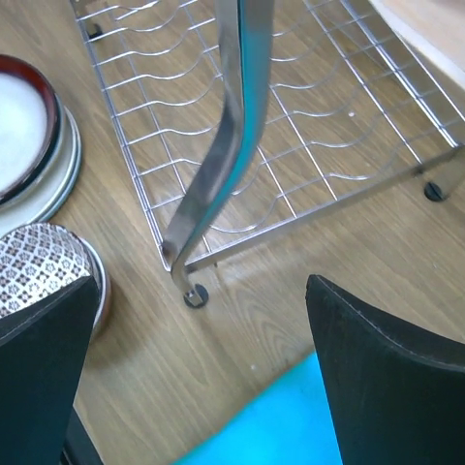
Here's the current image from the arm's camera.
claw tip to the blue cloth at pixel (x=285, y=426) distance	0.20 meters
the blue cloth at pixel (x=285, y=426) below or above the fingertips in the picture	below
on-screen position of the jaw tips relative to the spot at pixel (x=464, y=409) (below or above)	above
